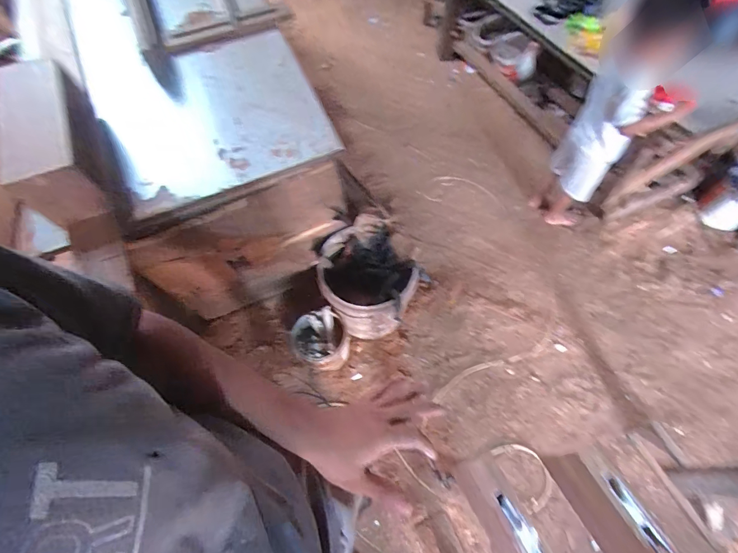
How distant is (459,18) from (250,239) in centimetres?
146.3

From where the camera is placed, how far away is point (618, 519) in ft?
1.424

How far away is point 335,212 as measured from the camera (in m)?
1.130

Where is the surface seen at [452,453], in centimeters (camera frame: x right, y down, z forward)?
(28.0, 59.4, 127.6)

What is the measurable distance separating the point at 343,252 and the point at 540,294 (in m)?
0.844

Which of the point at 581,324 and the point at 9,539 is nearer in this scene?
the point at 9,539

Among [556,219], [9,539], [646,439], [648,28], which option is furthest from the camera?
[556,219]

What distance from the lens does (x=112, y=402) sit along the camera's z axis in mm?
217

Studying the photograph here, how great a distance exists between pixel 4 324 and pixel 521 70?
7.003ft

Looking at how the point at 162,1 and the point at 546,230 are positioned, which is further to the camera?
the point at 546,230

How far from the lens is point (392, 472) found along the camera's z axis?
4.008 ft

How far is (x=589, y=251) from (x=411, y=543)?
1.260 meters

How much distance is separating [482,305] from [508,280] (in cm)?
19.0

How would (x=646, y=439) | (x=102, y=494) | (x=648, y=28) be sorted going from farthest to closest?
(x=646, y=439), (x=648, y=28), (x=102, y=494)

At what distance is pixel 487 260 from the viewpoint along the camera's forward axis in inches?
63.99

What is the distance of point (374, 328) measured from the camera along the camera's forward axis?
1343mm

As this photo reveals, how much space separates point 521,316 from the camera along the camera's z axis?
1.460 metres

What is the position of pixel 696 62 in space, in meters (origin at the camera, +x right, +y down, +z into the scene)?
(0.996, -0.651, 1.155)

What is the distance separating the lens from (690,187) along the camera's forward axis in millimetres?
1471

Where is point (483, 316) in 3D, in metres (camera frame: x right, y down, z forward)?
(0.442, 0.154, 1.463)

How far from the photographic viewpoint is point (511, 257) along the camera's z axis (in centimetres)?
163.2

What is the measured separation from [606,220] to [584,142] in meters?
0.438

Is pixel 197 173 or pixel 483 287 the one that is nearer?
pixel 197 173
